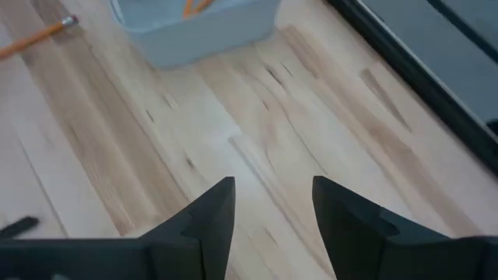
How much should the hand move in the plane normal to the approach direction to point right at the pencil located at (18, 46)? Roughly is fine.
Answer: left: 31 centimetres; up: 6 centimetres
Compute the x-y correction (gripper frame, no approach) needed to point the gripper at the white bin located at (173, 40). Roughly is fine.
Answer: left: 10 centimetres; up: 6 centimetres
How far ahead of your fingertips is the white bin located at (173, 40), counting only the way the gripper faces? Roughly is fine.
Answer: ~21 centimetres
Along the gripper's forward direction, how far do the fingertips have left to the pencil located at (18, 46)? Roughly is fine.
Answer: ~25 centimetres
